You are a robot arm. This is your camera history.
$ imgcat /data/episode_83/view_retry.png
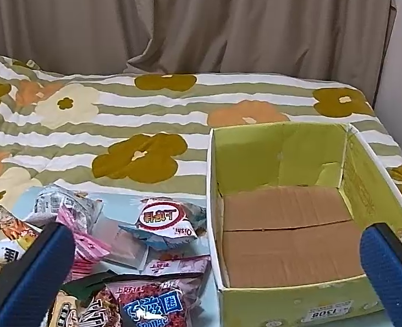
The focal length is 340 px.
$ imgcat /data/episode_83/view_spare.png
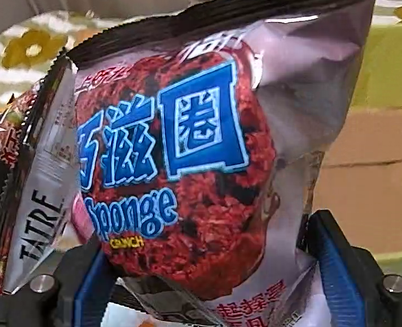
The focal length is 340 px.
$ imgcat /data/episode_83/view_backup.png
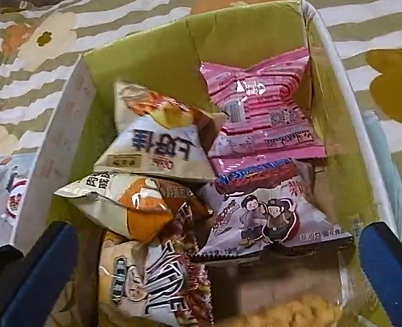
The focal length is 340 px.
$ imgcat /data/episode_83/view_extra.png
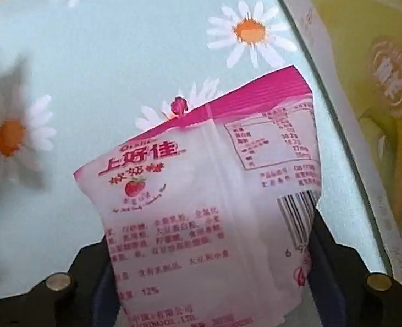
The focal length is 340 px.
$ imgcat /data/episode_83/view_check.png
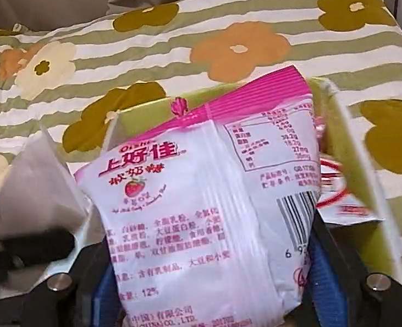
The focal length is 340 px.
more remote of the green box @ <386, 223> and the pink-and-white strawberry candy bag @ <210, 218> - the green box
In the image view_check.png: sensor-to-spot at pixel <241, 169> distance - 10.5 cm
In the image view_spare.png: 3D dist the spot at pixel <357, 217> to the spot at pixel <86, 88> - 32.2 cm
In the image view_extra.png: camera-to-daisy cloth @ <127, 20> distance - 19.5 cm
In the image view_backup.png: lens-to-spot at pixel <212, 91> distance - 33.9 cm
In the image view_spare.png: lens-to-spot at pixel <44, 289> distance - 7.3 cm
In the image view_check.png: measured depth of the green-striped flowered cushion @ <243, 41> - 95.6 cm
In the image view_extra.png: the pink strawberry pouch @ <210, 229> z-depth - 9.4 cm
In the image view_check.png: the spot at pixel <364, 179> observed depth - 26.9 cm
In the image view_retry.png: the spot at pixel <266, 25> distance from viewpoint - 144.7 cm
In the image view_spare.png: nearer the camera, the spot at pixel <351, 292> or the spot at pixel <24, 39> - the spot at pixel <351, 292>
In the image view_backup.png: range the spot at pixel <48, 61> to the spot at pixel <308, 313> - 110.9 cm
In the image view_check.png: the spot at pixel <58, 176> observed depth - 17.1 cm
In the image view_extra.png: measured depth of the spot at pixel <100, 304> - 7.9 cm
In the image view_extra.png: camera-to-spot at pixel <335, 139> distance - 16.2 cm
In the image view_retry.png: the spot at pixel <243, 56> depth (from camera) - 155.4 cm
